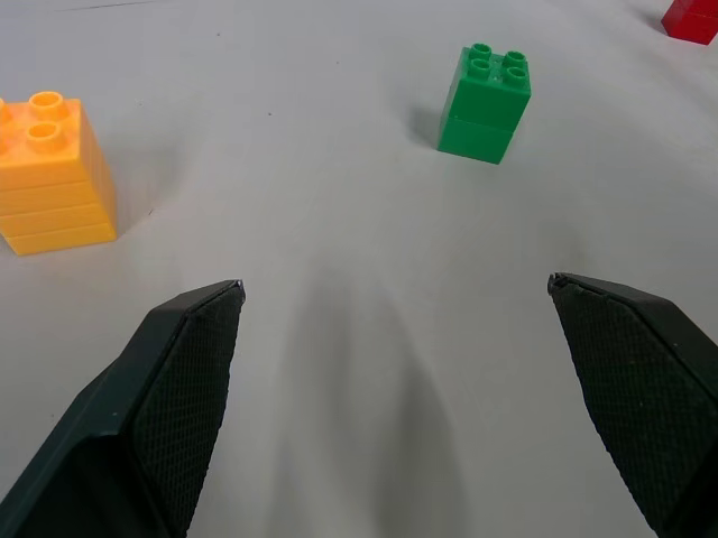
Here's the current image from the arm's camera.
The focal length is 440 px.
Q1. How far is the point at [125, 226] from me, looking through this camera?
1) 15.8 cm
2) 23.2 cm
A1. 1

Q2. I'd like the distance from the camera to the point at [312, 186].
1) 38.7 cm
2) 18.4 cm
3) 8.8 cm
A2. 2

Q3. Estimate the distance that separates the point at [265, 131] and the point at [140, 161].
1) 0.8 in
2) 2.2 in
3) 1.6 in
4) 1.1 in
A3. 2

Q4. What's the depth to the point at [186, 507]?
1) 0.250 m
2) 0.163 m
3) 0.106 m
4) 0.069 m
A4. 4

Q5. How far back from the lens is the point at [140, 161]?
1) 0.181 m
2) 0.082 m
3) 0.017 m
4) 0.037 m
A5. 1

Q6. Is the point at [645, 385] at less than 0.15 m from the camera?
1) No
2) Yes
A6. 2

